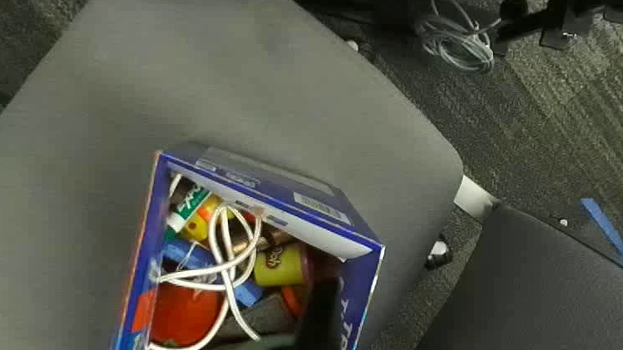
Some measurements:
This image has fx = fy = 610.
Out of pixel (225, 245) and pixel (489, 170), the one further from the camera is pixel (489, 170).
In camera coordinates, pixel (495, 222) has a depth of 59.8 cm.
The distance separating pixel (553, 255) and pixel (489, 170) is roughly 74.3 cm.
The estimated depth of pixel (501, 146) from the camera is 119.2 cm.
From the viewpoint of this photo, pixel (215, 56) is 62.3 cm away.
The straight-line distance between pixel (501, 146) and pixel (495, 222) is 63.5 cm.
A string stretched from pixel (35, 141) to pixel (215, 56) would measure 20.0 cm.
